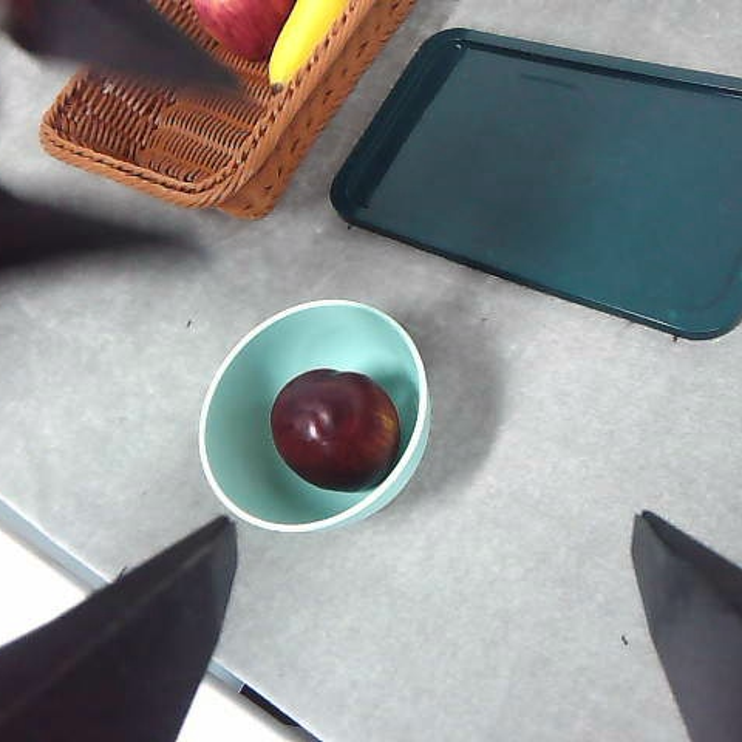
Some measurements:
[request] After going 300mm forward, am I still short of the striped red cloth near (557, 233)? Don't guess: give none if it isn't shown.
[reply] none
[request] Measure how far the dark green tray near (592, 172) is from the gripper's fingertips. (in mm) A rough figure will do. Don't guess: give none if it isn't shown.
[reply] 336mm
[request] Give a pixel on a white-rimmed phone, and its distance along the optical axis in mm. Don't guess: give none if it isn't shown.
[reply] none
